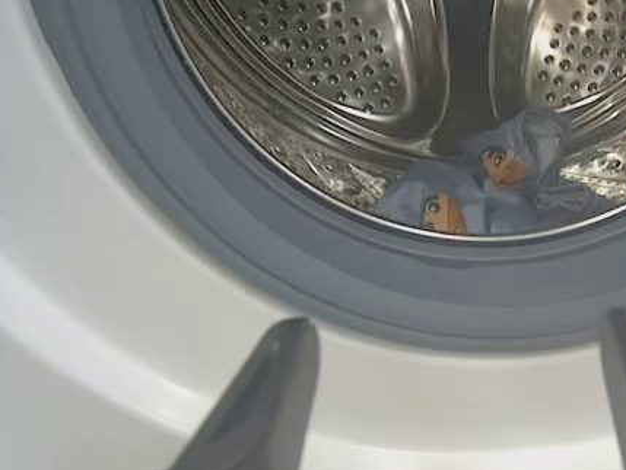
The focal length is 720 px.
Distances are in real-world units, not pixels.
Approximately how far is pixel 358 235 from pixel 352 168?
28.1 centimetres

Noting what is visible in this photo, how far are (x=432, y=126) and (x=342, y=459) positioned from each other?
372mm

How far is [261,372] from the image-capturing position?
0.310ft

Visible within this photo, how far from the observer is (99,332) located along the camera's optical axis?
0.335 m

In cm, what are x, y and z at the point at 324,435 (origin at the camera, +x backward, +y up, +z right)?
(-35.9, -9.9, 0.5)

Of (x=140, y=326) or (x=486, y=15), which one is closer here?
(x=140, y=326)

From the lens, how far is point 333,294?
31.4cm

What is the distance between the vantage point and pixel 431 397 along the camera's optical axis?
0.345 metres

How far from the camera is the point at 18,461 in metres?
0.361

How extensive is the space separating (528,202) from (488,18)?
198 millimetres

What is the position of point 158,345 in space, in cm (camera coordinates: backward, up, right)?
(-33.8, -4.9, -6.7)

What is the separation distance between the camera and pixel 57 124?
0.286m

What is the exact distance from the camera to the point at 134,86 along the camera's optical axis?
27.5cm

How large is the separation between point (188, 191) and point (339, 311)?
0.079 m

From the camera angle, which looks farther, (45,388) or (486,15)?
(486,15)

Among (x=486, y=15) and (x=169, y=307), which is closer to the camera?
(x=169, y=307)

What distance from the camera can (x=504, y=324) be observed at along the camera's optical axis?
318mm

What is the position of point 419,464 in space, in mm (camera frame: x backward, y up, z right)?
(-358, -116, 52)

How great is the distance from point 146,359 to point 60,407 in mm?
40

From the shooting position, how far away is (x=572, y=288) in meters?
0.319

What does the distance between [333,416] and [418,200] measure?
16.0 cm
